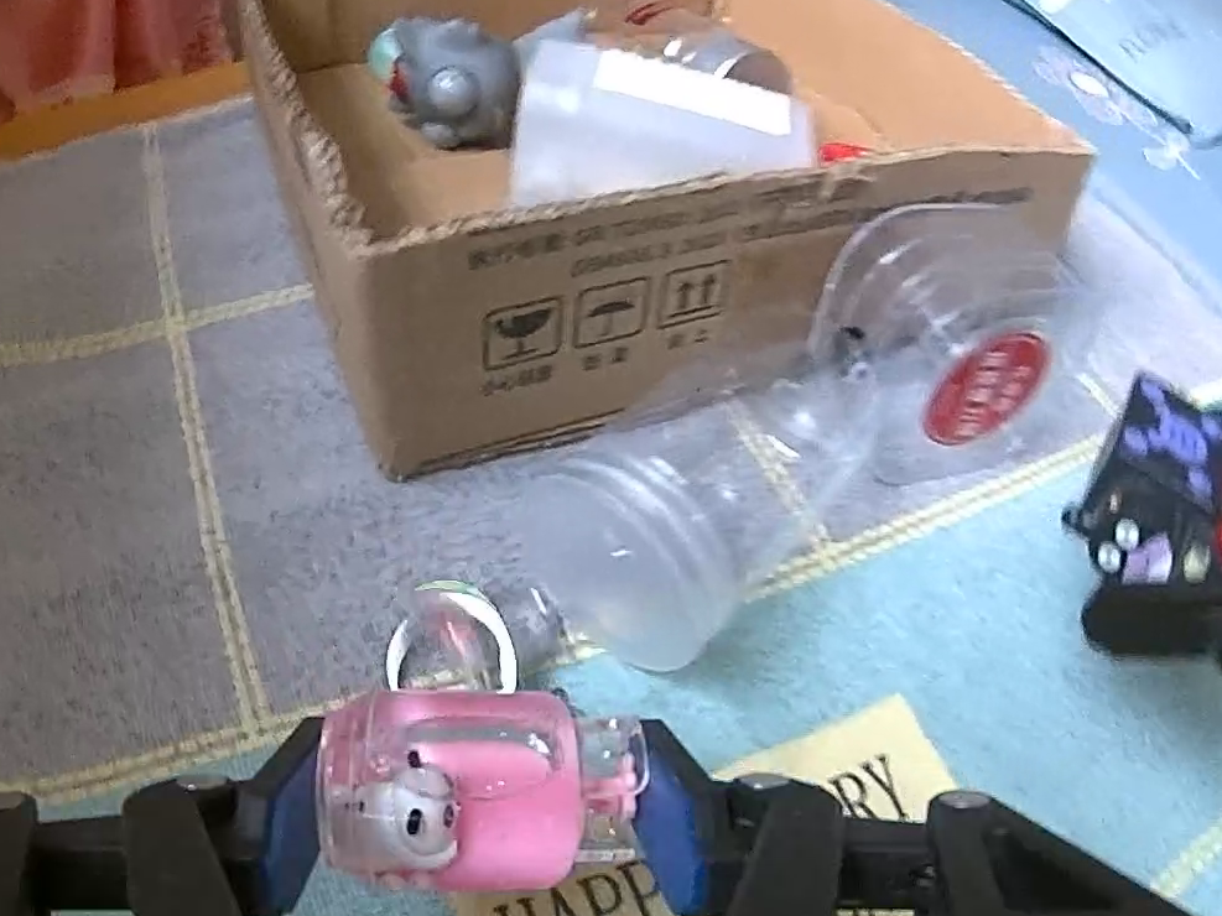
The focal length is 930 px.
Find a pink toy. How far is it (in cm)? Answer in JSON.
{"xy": [437, 786], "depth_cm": 12.7}
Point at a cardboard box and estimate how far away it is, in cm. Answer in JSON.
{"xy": [485, 328], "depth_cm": 21.0}
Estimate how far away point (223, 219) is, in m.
0.32
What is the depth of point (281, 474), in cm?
24.5
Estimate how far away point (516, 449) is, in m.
0.25
